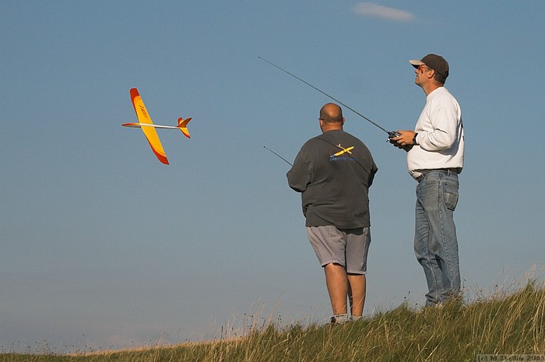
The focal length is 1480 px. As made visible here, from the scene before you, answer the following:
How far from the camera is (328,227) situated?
16031mm

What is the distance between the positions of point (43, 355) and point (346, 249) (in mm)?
10137

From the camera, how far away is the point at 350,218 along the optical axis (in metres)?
16.1

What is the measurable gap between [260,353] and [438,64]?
3746mm

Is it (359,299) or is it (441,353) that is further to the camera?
(359,299)

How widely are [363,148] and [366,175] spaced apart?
35 cm

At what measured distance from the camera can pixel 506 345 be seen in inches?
511

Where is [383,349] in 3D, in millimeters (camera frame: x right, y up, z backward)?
(1026, -1555, -13711)

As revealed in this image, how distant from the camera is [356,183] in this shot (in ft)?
53.7

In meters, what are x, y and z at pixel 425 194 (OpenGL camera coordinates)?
(1.59, -0.14, -15.44)

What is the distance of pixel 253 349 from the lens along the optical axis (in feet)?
48.4

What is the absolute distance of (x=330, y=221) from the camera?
52.6 ft

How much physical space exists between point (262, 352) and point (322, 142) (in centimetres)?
286

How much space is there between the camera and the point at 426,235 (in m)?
15.7

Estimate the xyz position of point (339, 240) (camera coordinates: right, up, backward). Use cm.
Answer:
(73, -65, -1611)

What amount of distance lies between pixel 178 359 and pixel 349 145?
120 inches

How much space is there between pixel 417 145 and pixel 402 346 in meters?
2.74

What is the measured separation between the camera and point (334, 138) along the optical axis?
54.3 ft

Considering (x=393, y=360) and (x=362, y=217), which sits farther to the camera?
(x=362, y=217)

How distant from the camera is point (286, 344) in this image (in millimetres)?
15000

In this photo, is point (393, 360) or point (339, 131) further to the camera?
point (339, 131)
